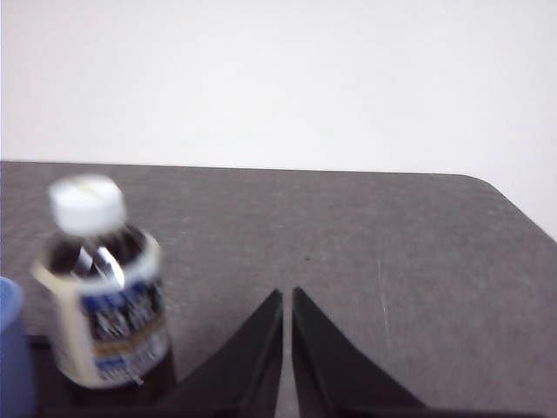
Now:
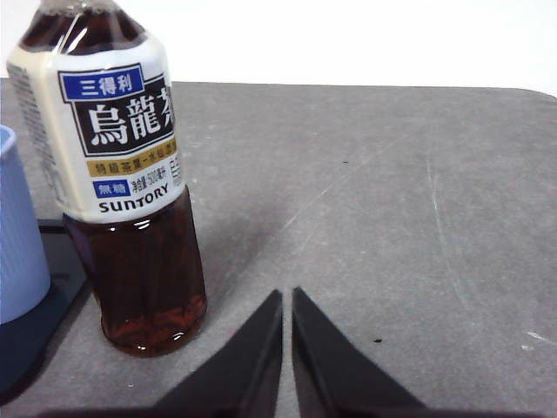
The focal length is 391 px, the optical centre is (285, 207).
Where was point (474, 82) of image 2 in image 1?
[421, 169]
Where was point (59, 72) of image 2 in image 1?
[79, 294]
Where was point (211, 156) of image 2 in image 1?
[185, 254]
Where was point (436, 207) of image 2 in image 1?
[384, 309]
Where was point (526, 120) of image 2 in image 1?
[464, 210]
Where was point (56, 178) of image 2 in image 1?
[67, 357]
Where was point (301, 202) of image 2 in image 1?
hidden
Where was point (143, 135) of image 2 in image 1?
[141, 325]
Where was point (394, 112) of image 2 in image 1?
[351, 201]
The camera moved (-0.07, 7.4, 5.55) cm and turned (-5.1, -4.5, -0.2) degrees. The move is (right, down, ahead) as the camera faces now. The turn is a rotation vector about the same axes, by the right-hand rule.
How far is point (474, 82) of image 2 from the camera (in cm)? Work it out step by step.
Same point in image 1: (421, 169)
Lens distortion: small
With the camera's turn undone = (421, 169) rotated by (5.1, 4.5, 0.2) degrees = (459, 132)
Parallax in y = 132 - 82 = 50 px
Pixels from centre = 132 - 207 = -75 px
Depth = (focal length × move down - pixels from centre × move ahead) / parallax = (391 × 7.4 - (-75) × 5.55) / 50 = (2893.4 - (-416.25)) / 50 = 3309.65 / 50 = 66.2 cm
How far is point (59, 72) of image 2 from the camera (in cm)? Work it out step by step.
Same point in image 1: (79, 294)
Lens distortion: small
With the camera's turn undone = (79, 294) rotated by (5.1, 4.5, 0.2) degrees = (119, 255)
Parallax in y = 255 - 72 = 183 px
Pixels from centre = 255 - 207 = 48 px
Depth = (focal length × move down - pixels from centre × move ahead) / parallax = (391 × 7.4 - 48 × 5.55) / 183 = (2893.4 - 266.4) / 183 = 2627 / 183 = 14.4 cm
